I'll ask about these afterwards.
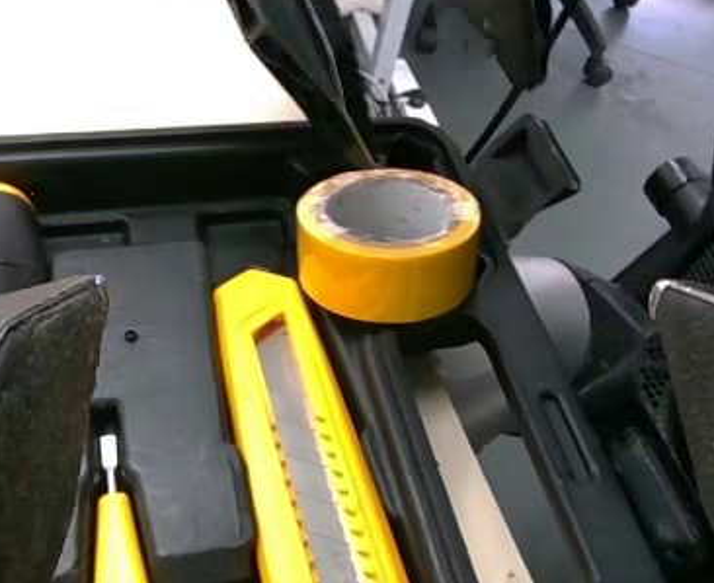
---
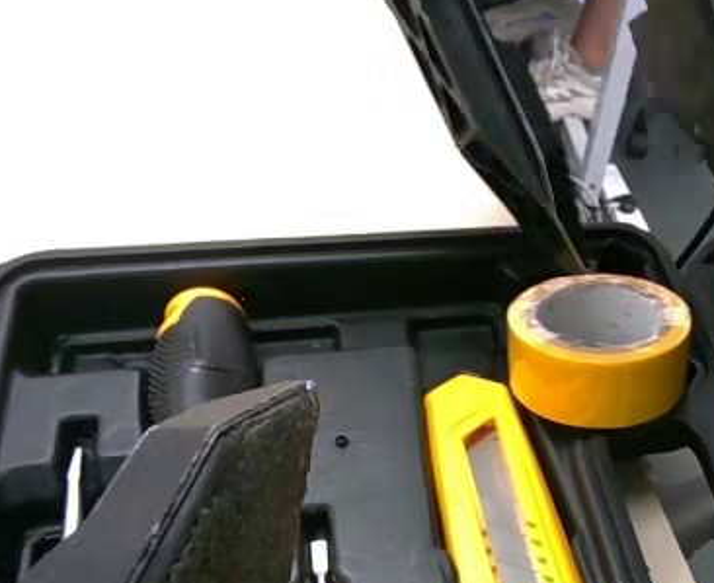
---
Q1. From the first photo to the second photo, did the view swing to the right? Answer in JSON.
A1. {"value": "no"}

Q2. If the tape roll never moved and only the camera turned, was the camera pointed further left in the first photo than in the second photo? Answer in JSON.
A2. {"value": "no"}

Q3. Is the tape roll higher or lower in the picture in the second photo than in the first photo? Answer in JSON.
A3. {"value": "lower"}

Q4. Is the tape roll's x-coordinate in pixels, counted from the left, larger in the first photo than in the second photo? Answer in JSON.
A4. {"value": "no"}

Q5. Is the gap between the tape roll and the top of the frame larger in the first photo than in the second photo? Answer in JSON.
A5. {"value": "no"}

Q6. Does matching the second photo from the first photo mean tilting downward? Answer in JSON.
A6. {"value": "no"}

